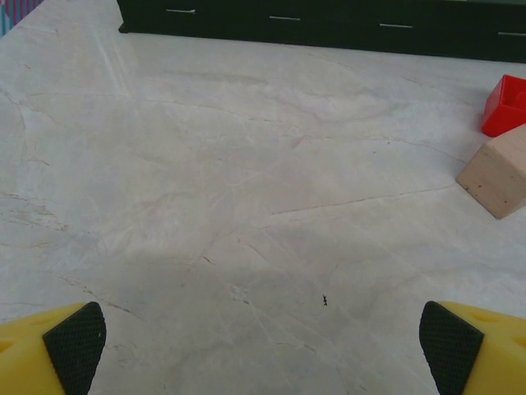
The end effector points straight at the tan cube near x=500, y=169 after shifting 11.4 centimetres right and 1.8 centimetres up.
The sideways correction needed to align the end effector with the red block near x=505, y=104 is 13.7 centimetres right.
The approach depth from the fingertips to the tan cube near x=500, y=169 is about 7.4 centimetres.
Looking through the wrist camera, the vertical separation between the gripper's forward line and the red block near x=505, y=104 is 4.1 centimetres up.
